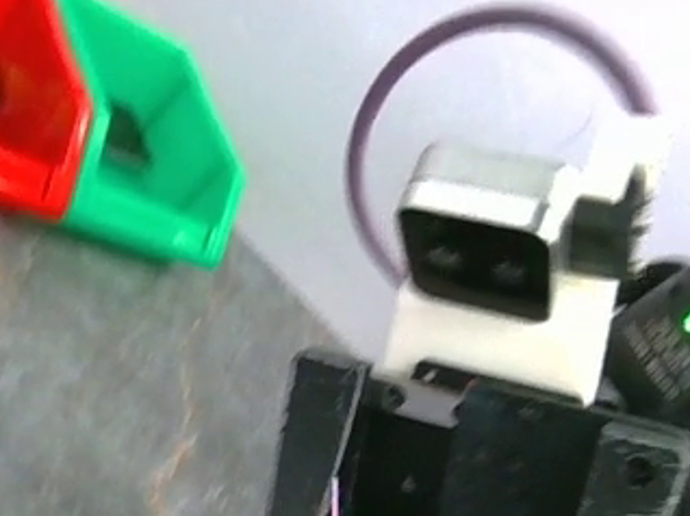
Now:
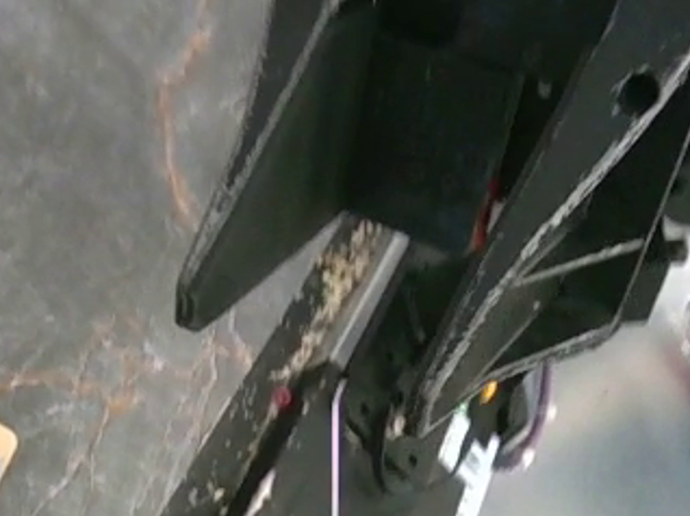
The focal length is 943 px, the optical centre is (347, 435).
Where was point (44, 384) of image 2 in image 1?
out of view
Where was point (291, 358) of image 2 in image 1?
out of view
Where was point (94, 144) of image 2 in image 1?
out of view
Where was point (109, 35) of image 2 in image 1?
[111, 449]
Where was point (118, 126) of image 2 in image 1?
out of view
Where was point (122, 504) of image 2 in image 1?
out of view
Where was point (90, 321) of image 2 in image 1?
out of view
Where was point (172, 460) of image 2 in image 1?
out of view
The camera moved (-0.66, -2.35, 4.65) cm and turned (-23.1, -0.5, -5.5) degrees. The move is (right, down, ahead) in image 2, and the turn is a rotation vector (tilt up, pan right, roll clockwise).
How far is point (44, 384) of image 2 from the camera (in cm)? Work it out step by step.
In image 1: out of view, so can't triangulate
Estimated depth ≈ 36.0 cm
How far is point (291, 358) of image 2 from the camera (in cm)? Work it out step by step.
In image 1: out of view, so can't triangulate
Estimated depth ≈ 46.4 cm
